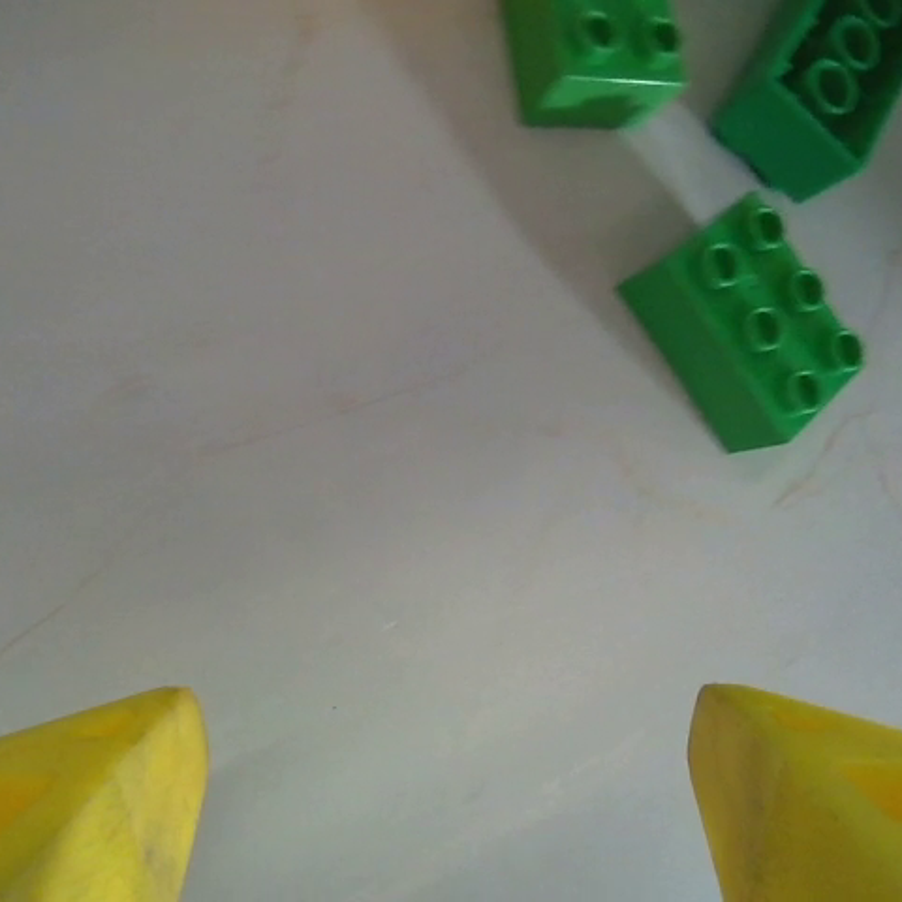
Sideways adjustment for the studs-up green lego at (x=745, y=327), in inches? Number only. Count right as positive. 2.4
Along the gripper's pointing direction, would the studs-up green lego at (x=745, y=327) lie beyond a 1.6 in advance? yes
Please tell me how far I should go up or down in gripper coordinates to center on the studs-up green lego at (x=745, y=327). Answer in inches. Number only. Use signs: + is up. 1.1
